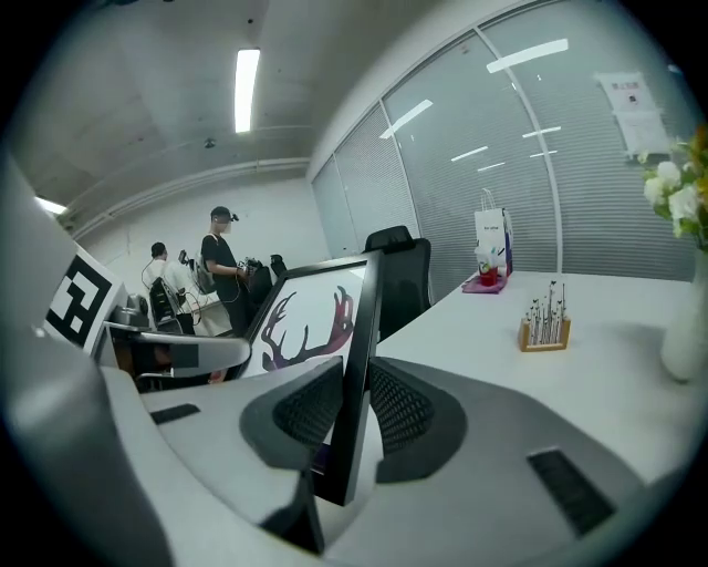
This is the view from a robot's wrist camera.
Question: How long would a straight line from the spot at column 417, row 305 to the spot at column 343, row 306 be? (in feet) A rough figure will do. Digits only.
Answer: 3

Question: Tell which is farther away: the spot at column 247, row 228 or the spot at column 417, row 305.
Answer: spot at column 247, row 228

Question: From this vantage point, how far off is the spot at column 425, row 197? (in feet) A rough figure will do. Digits only.
Answer: 4

Question: Is the spot at column 300, row 248 nearer to the point the photo was taken from than the spot at column 410, row 189?
Answer: No.

